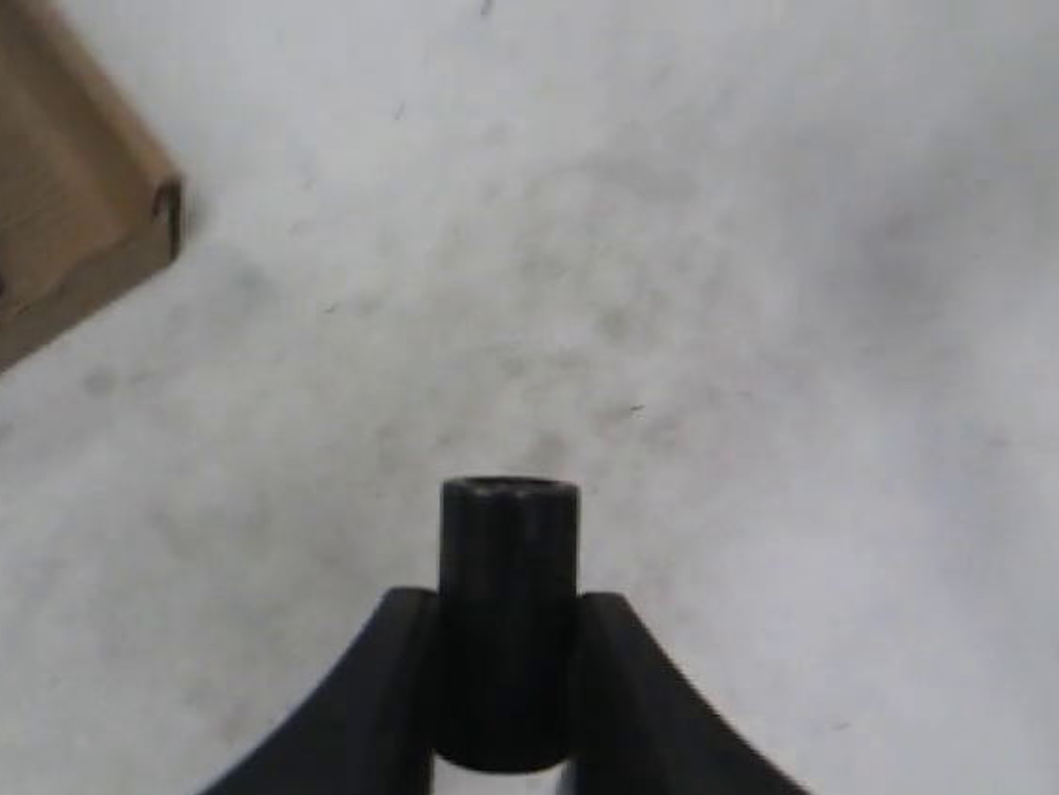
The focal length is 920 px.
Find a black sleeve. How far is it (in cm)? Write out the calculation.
Pixel: (507, 562)
Endpoints: (499, 773), (512, 478)
Apparent size = √((512 - 499)² + (773 - 478)²) = 295 px
True size ≈ 3.5 cm
Depth = focal length × true size / apparent size = 920 × 3.5 / 295 = 10.9 cm
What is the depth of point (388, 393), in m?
0.283
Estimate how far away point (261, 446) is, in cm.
27.0
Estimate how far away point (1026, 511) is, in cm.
33.3
